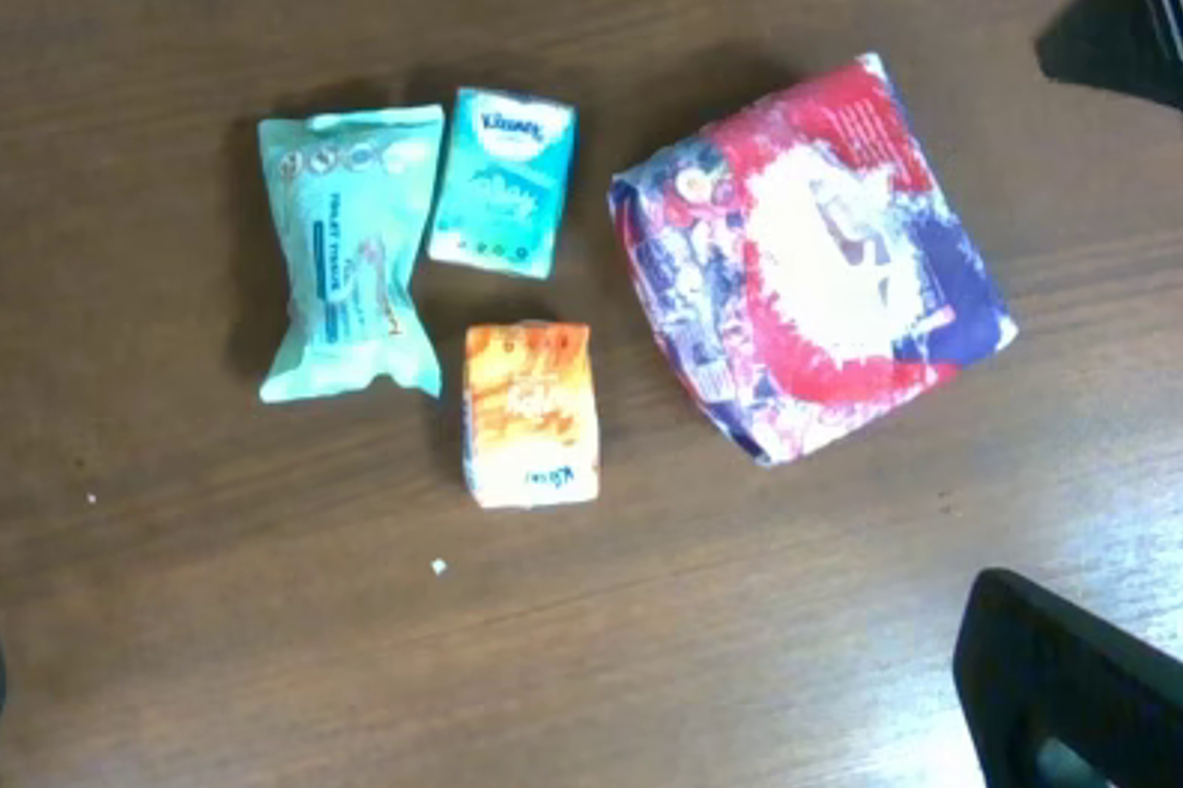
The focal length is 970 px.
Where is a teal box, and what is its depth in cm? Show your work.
Location: (515, 135)
Opposite edges: (488, 267), (520, 97)
Span in pixels = sqrt((520 - 488)^2 + (267 - 97)^2) = 173 px
Actual span: about 7.4 cm
Depth = focal length * actual span / span in pixels = 970 * 7.4 / 173 = 41.5 cm
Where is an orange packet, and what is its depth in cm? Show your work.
Location: (527, 359)
Opposite edges: (527, 323), (535, 505)
Span in pixels = sqrt((535 - 527)^2 + (505 - 323)^2) = 182 px
Actual span: about 7.6 cm
Depth = focal length * actual span / span in pixels = 970 * 7.6 / 182 = 40.5 cm
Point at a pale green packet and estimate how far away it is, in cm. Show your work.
Location: (348, 162)
Opposite edges: (352, 114), (352, 389)
Span in pixels = 389 - 114 = 275 px
Actual span: about 11.5 cm
Depth = focal length * actual span / span in pixels = 970 * 11.5 / 275 = 40.6 cm
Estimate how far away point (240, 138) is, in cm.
43.4
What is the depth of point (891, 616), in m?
0.436
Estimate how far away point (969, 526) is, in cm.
44.2
